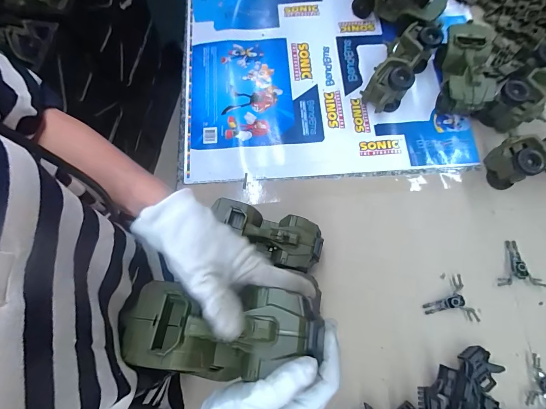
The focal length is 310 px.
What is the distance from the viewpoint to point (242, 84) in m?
0.642

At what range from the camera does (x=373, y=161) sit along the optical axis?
1.929ft

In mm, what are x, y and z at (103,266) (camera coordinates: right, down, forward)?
(-142, 52, 261)

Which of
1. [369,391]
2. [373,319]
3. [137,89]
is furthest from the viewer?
[137,89]

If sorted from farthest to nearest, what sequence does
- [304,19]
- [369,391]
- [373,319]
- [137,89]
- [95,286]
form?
1. [137,89]
2. [304,19]
3. [373,319]
4. [369,391]
5. [95,286]

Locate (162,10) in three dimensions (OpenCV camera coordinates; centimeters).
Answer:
(-36.7, -64.8, 103.9)

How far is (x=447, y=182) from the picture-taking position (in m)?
0.568

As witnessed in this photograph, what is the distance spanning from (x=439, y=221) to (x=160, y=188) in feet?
1.628

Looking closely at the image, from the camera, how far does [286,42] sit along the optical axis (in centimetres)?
66.5

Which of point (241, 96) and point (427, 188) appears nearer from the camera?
point (427, 188)

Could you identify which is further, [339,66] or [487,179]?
[339,66]

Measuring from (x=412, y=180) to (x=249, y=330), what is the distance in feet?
1.430

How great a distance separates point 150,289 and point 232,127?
0.380m

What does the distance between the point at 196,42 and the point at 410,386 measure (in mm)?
799

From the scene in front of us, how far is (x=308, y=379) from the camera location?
0.243 metres

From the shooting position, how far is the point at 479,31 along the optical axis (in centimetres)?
58.1

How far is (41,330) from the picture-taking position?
0.616 feet

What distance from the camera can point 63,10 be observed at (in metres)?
0.814

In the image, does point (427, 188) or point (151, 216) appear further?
point (427, 188)

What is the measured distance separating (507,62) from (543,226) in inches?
13.31

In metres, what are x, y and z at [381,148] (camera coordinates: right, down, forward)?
(0.207, -0.107, 0.594)

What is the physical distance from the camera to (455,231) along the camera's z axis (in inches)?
22.26

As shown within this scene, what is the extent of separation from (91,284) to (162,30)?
1147mm
